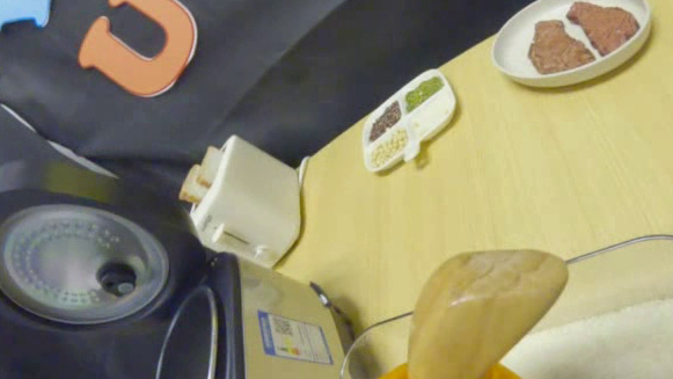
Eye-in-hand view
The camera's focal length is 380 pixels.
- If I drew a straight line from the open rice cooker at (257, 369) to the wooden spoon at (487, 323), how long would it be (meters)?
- 0.183 meters
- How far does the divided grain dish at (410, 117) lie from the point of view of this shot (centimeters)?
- Approximately 51.7 centimeters.
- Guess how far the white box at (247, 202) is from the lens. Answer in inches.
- Depth: 21.5 inches.
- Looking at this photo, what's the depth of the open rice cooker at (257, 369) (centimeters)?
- Around 20.7 centimeters.
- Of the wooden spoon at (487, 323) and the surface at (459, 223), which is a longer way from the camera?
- The surface at (459, 223) is further.
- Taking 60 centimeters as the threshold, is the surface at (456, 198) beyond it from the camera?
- No
